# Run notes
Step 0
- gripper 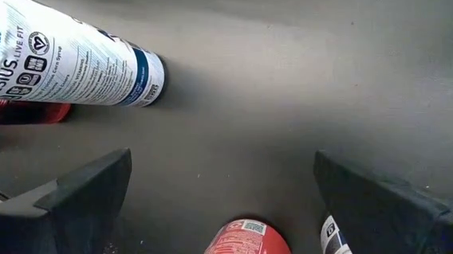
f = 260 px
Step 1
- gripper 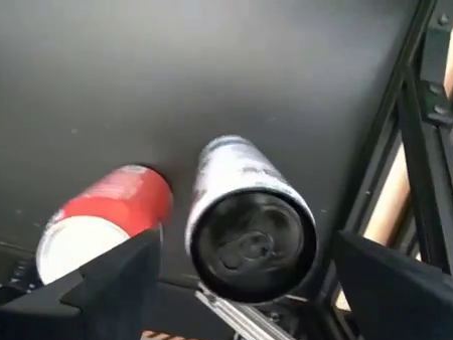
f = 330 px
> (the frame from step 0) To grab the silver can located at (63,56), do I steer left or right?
Left
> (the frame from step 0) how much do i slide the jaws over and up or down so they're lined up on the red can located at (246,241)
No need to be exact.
Right by 2 cm; down by 9 cm
